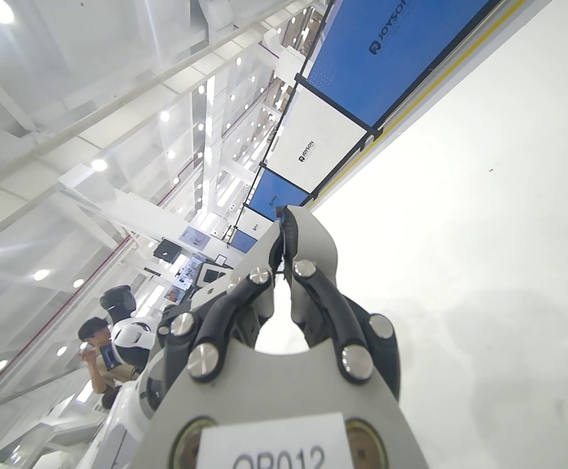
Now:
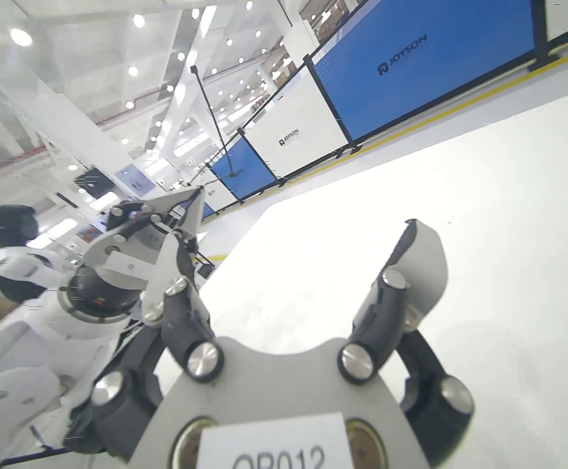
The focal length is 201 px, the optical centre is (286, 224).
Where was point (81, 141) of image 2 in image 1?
[151, 222]
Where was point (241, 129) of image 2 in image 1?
[262, 162]
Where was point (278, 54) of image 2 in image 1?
[275, 86]
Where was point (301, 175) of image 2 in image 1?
[331, 180]
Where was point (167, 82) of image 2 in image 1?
[196, 151]
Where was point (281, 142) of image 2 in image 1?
[301, 158]
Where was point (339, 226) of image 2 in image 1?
[367, 219]
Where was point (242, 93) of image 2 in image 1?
[255, 132]
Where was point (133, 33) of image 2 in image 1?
[163, 127]
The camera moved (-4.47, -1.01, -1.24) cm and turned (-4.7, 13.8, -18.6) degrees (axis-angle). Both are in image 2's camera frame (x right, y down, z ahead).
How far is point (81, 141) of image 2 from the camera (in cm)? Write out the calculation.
In image 1: (151, 222)
Lens distortion: too large to triangulate
Depth by eye ~ 429.0 cm
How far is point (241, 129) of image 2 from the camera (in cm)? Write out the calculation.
In image 1: (262, 162)
Lens distortion: small
With the camera's turn undone = (262, 162) rotated by (4.7, -13.8, 18.6) degrees = (236, 127)
Disparity in x = 236 - 241 = -5 px, too small to triangulate
Depth by eye ~ 298.4 cm
